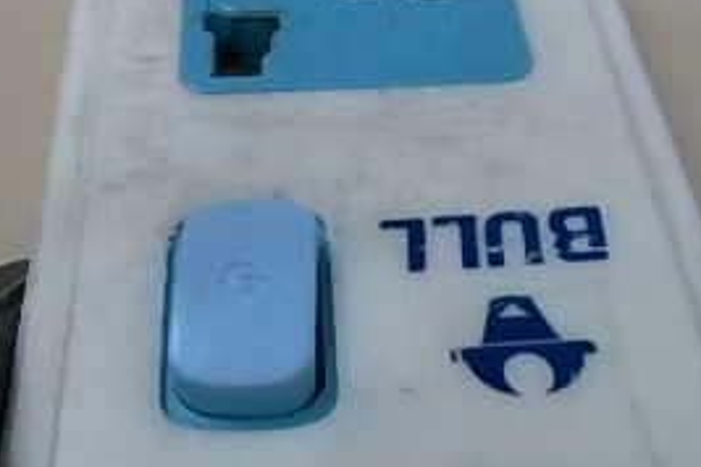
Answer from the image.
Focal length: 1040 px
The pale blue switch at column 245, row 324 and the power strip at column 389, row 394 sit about 1.1 cm from each other.
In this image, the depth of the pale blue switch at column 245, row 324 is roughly 7.2 cm.
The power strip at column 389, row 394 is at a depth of 7.1 cm.
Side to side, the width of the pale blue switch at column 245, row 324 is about 1.0 cm.
